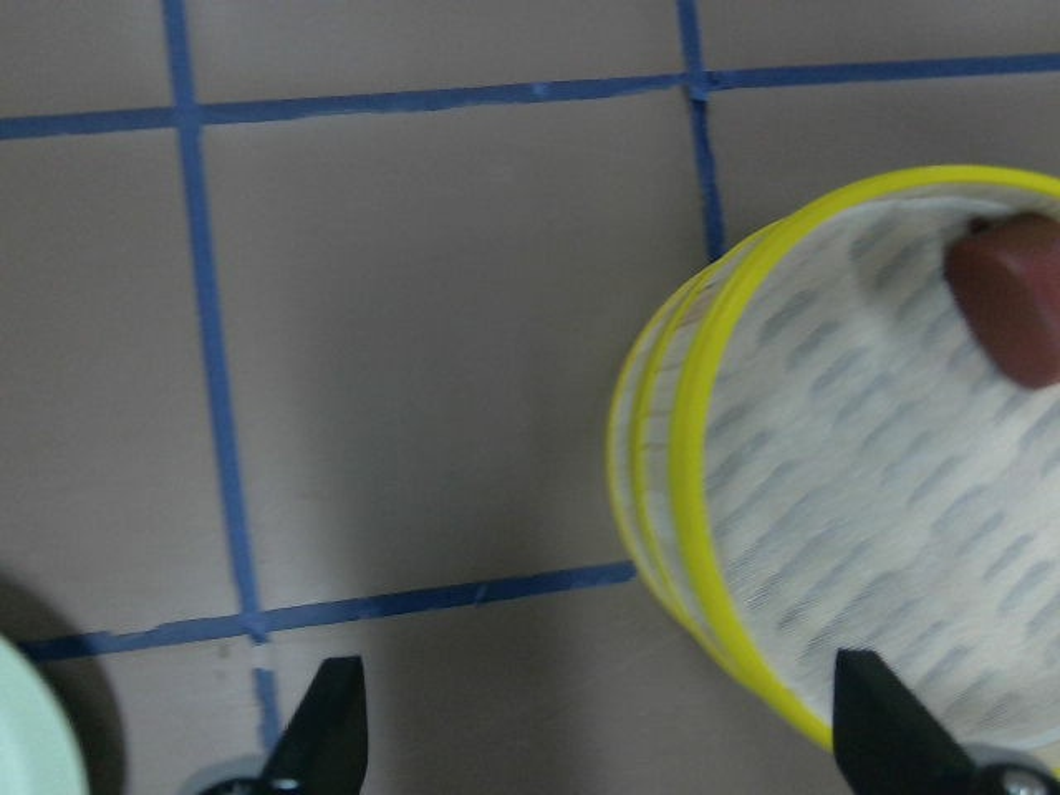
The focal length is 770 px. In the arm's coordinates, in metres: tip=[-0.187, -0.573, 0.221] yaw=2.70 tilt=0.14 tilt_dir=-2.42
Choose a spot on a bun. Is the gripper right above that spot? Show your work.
Bun: pixel (1014, 300)
Spot straight below the gripper: (537, 521)
Offset right in the picture ~ 0.205 m
Offset up in the picture ~ 0.099 m
Picture right, in the arm's axes = (cos(yaw), sin(yaw)) = (cos(2.70), sin(2.70)) = (-0.904, 0.427)
Picture up, in the arm's axes = (-sin(yaw), cos(yaw)) = (-0.427, -0.904)
Move = offset right * picture right + offset up * picture up = 0.205 * (-0.904, 0.427) + 0.099 * (-0.427, -0.904) = (-0.228, -0.002) m
New position = tip + move = (-0.187, -0.573) + (-0.228, -0.002) = (-0.415, -0.575) m
Distance to move = sqrt((-0.228)**2 + (-0.002)**2) = 0.228 m
Lined up (within 0.02 m)? 0.228 >= 0.02, so no
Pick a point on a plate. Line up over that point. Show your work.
Plate: pixel (32, 729)
Spot straight below the gripper: (537, 521)
Offset right in the picture ~ -0.236 m
Offset up in the picture ~ -0.086 m
Picture right, in the arm's axes = (cos(yaw), sin(yaw)) = (cos(2.70), sin(2.70)) = (-0.904, 0.427)
Picture up, in the arm's axes = (-sin(yaw), cos(yaw)) = (-0.427, -0.904)
Move = offset right * picture right + offset up * picture up = -0.236 * (-0.904, 0.427) + (-0.086) * (-0.427, -0.904) = (0.250, -0.023) m
New position = tip + move = (-0.187, -0.573) + (0.250, -0.023) = (0.063, -0.596) m
Distance to move = sqrt(0.250**2 + (-0.023)**2) = 0.251 m
Lined up to begin with (within 0.02 m)? 0.251 >= 0.02, so no
